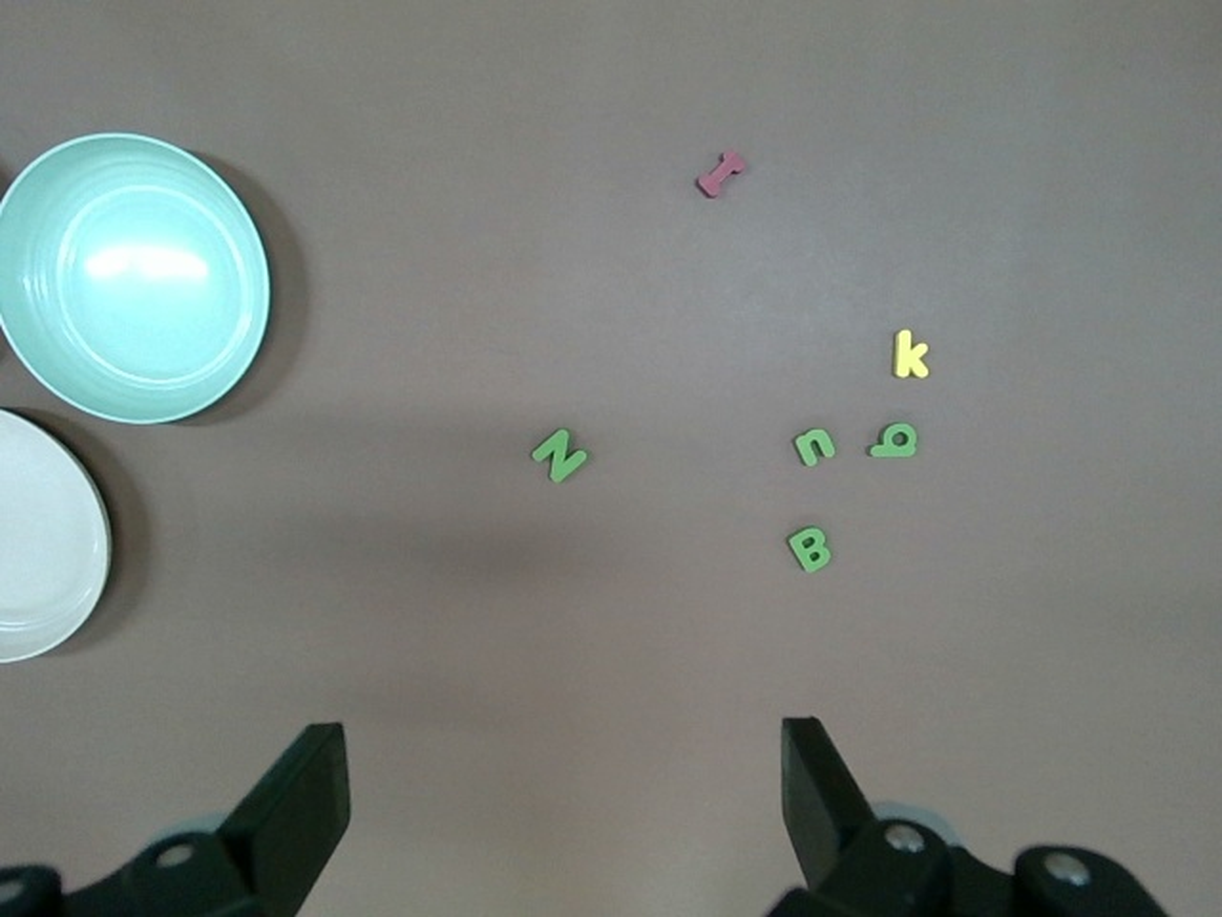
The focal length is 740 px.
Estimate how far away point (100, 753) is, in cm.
60.0
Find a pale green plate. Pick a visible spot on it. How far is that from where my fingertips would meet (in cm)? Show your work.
Where the fingertips would meet: pixel (566, 730), depth ~ 16.4 cm
Pale green plate: pixel (134, 262), depth ~ 53.0 cm
Ahead = object depth - fingertip depth = 53.0 - 16.4 = 36.6 cm
Right of the fingertips ~ -33.7 cm
Down from the fingertips ~ -20.4 cm
Distance = sqrt(ahead**2 + right**2 + down**2) = sqrt(36.6**2 + (-33.7)**2 + (-20.4)**2) = 53.8 cm
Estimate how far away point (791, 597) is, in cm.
56.1
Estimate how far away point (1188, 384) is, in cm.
52.7
